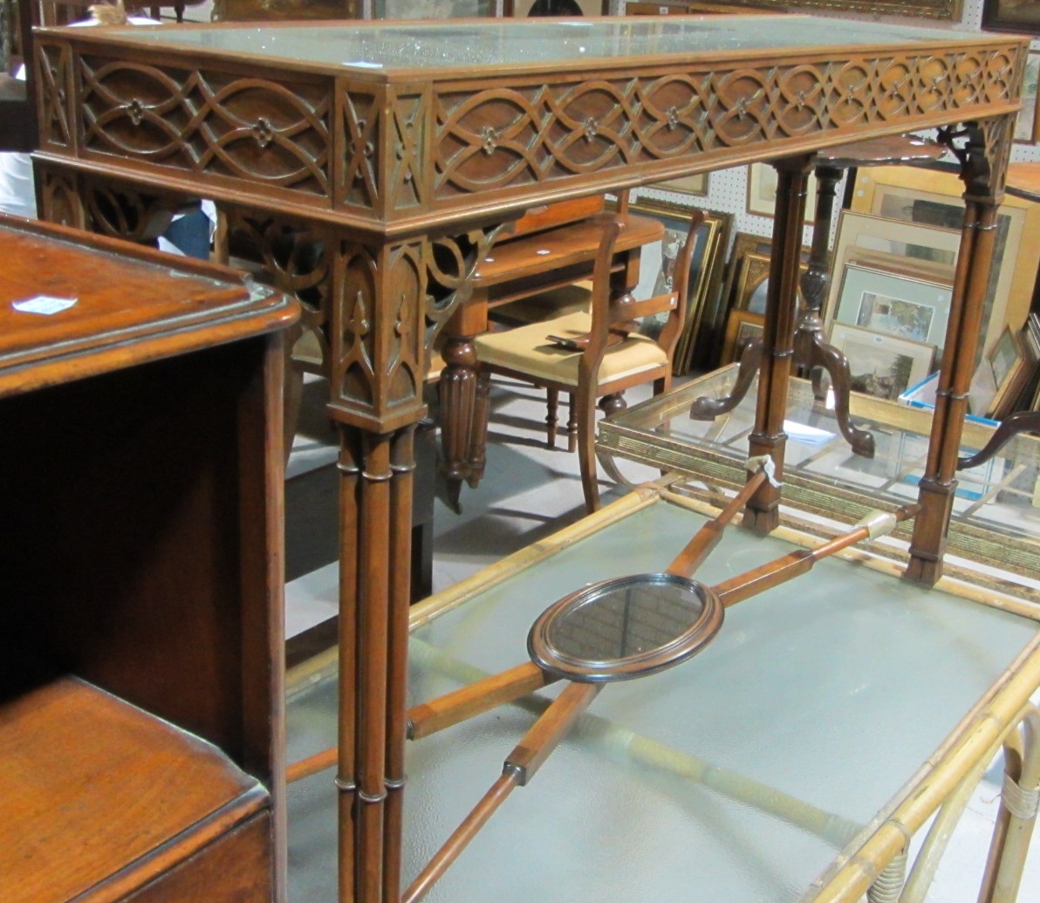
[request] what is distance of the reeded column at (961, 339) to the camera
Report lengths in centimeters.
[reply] 274.8 cm
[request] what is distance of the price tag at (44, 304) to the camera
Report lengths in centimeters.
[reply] 132.9 cm
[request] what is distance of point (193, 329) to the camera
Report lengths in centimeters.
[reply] 133.2 cm
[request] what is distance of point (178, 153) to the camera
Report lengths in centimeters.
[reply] 165.6 cm
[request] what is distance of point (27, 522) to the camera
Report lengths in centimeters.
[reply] 159.8 cm
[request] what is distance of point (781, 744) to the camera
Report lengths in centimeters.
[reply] 235.6 cm
